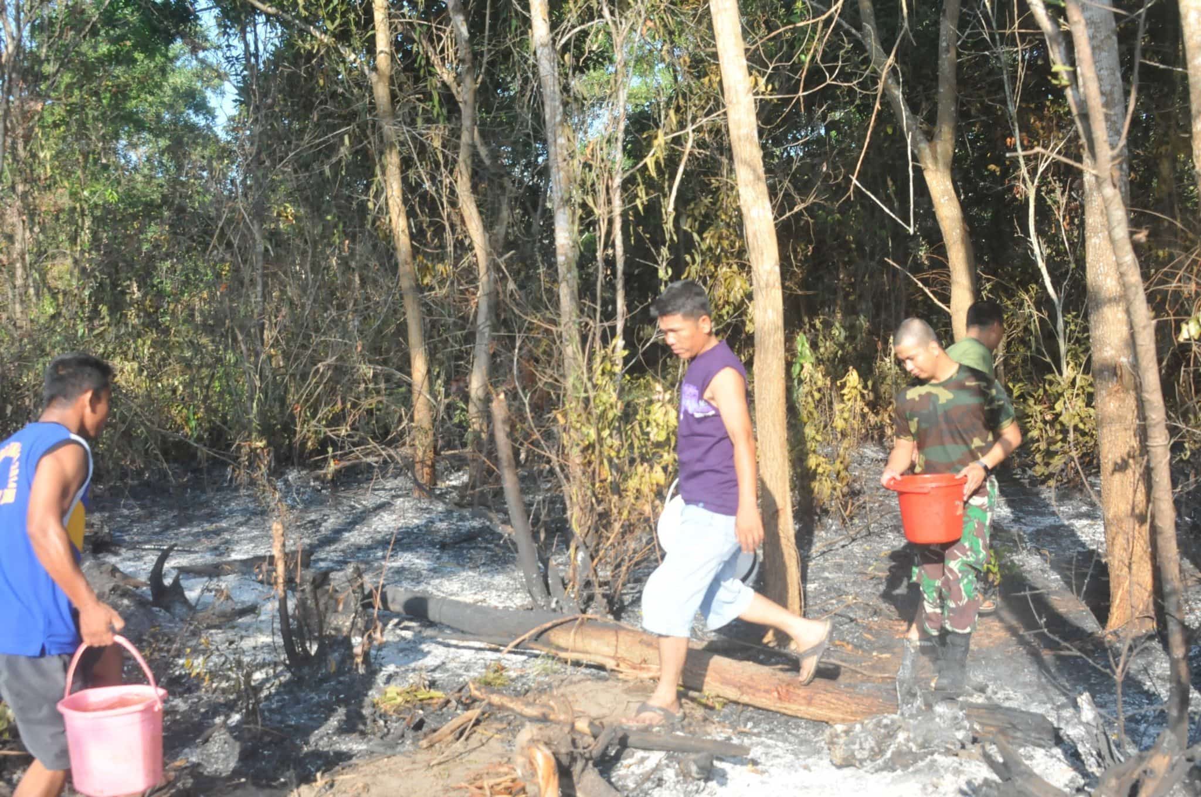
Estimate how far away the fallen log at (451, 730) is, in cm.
416.0
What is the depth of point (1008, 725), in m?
4.062
